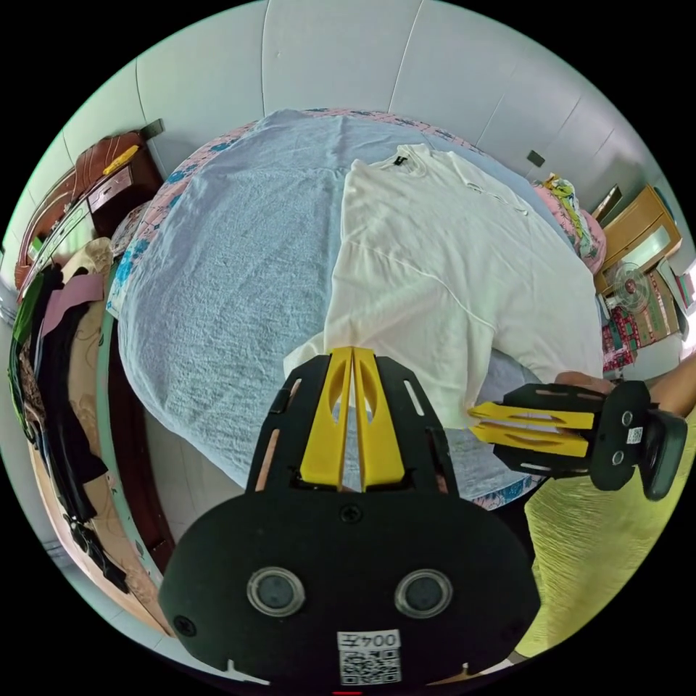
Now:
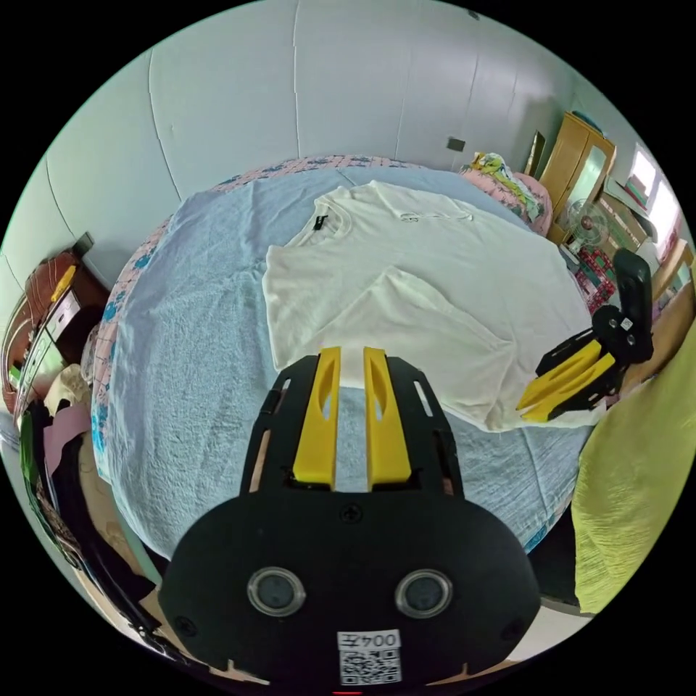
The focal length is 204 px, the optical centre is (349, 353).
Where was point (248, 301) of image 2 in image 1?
[326, 188]
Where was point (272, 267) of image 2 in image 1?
[356, 170]
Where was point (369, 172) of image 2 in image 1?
[449, 145]
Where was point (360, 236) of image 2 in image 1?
[431, 182]
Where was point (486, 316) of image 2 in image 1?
[515, 276]
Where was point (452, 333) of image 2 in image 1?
[486, 269]
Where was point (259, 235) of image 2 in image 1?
[344, 153]
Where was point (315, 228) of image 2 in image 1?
[395, 163]
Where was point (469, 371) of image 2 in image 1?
[493, 299]
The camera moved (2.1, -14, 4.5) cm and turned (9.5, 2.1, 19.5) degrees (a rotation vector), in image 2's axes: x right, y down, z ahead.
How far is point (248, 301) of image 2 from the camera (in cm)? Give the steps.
In image 1: (326, 188)
Lens distortion: too large to triangulate
Depth by eye ≈ 31.5 cm
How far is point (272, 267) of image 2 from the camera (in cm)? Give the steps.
In image 1: (356, 170)
Lens distortion: too large to triangulate
Depth by eye ≈ 31.7 cm
